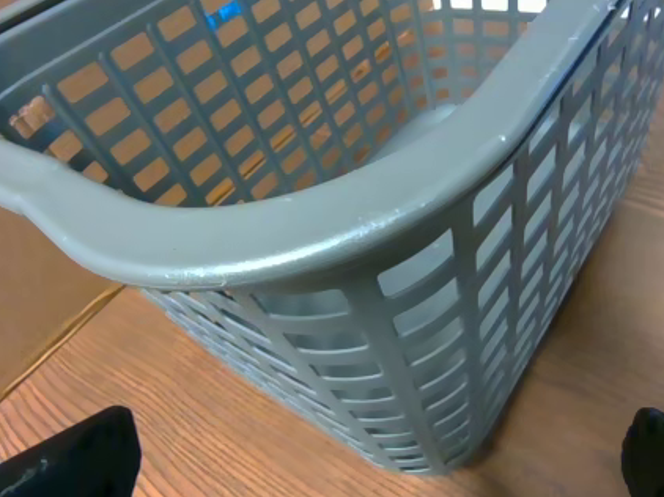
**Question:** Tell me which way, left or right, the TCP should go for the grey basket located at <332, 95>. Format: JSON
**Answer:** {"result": "left"}

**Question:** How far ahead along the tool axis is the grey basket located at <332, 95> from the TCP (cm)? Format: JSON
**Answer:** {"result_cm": 40.4}

